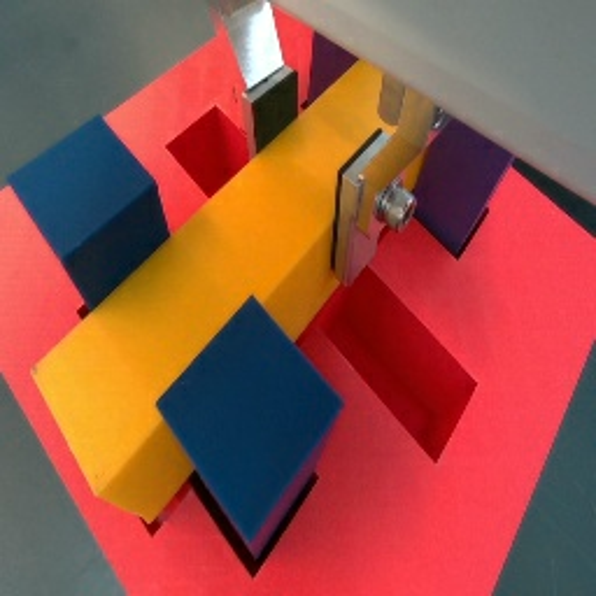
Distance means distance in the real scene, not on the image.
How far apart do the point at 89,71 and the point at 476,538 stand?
0.322m

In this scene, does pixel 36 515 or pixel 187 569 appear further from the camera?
pixel 36 515

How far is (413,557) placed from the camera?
0.126 metres

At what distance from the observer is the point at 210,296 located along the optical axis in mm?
107

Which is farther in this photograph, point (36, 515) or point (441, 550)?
point (36, 515)

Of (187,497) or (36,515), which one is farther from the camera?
(36,515)

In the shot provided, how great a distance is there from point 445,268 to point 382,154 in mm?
82

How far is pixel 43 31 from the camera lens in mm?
278

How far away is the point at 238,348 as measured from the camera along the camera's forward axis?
9.3 cm

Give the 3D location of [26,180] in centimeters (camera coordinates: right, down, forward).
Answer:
(-7.3, -2.4, 10.0)

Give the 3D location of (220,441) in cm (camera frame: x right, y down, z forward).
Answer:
(-1.6, 2.5, 8.3)

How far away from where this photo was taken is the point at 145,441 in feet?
0.296

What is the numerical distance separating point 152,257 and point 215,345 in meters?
0.036

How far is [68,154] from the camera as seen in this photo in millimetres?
104

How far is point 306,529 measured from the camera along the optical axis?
127mm

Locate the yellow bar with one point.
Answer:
(222, 315)

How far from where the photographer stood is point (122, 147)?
0.107 metres

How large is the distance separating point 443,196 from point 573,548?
0.503 feet
